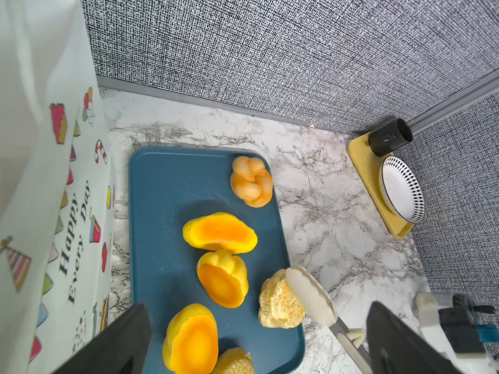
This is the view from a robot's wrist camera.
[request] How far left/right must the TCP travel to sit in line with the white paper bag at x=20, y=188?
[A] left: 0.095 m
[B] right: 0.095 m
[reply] A
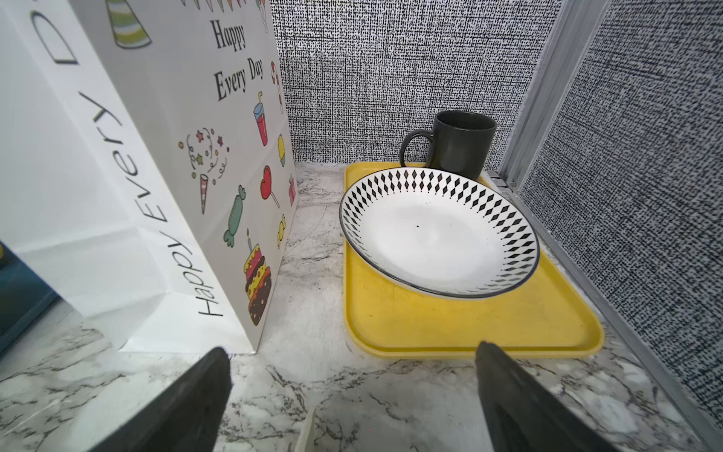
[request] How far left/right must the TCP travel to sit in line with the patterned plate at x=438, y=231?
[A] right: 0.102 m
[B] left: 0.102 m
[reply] A
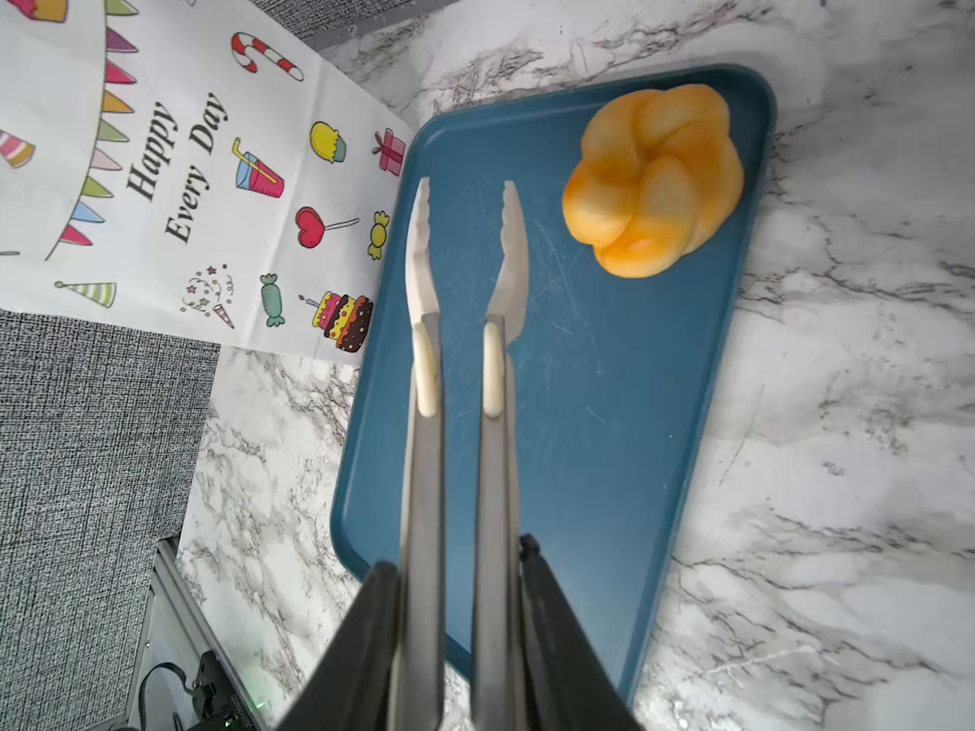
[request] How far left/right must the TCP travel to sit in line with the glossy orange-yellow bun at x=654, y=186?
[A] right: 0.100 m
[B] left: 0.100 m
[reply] A
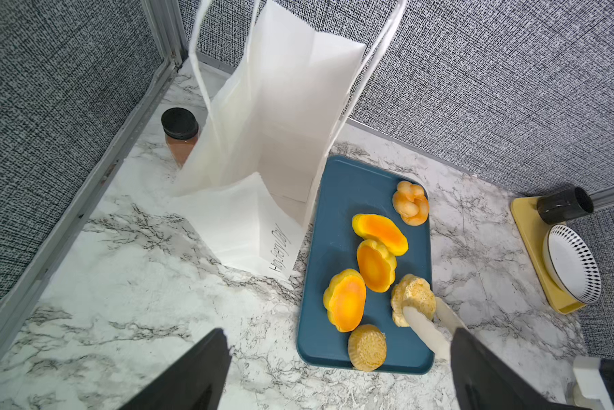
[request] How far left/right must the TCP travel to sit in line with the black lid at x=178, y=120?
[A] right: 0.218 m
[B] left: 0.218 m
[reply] B
